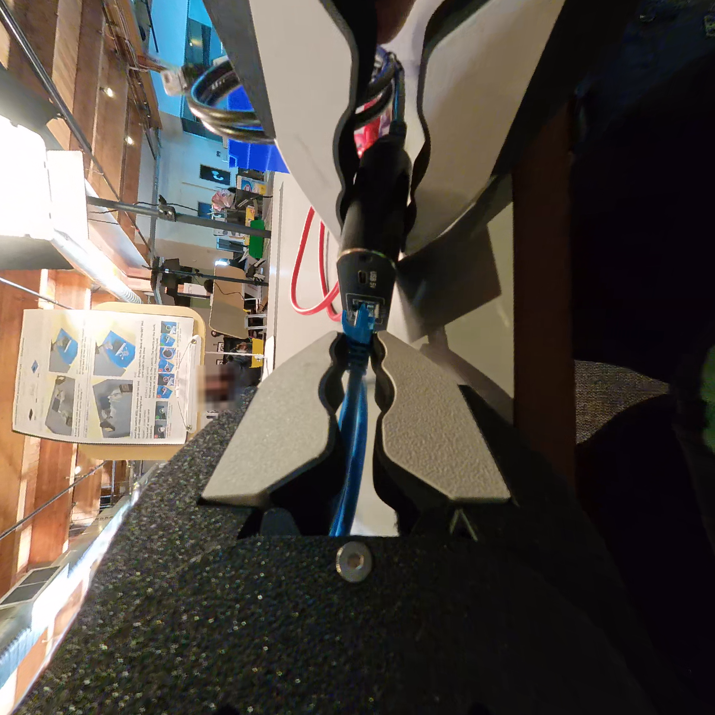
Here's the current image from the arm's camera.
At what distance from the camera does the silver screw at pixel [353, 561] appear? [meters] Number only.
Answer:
0.052
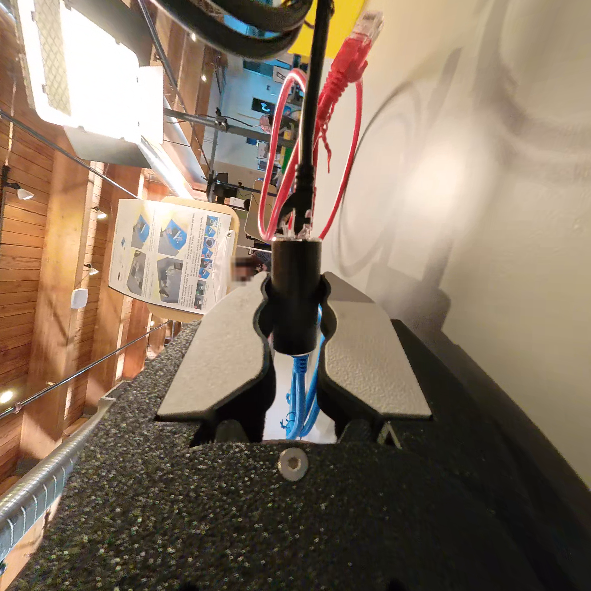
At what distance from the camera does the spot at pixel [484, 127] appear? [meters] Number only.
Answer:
0.100
